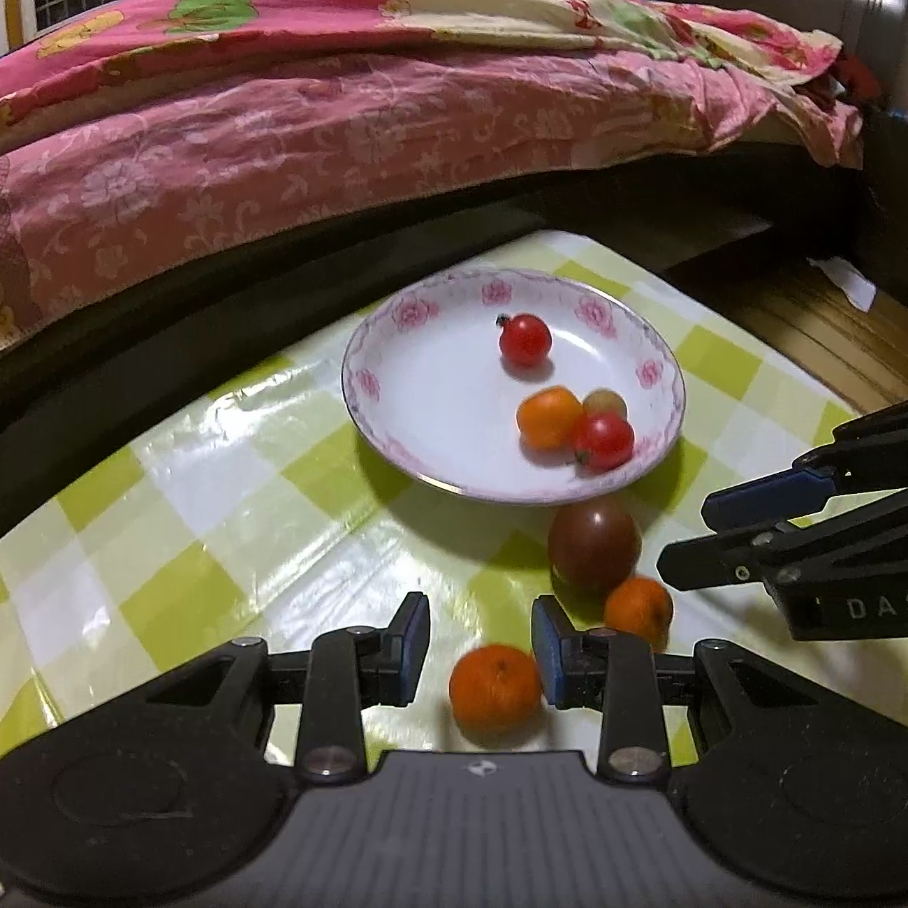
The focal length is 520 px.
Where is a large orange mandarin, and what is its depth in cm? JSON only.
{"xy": [494, 682], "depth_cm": 17.1}
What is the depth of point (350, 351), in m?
0.262
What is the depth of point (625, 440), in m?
0.234
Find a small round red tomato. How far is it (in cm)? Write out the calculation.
Location: (525, 339)
Opposite edges: (523, 313), (526, 366)
Span in pixels = sqrt((526 - 523)**2 + (366 - 313)**2) = 53 px
Actual span ~ 3.0 cm
Distance = focal length * actual span / span in pixels = 520 * 3.0 / 53 = 29.4 cm
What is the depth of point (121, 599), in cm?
19.9
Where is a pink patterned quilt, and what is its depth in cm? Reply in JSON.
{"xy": [153, 137], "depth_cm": 19.3}
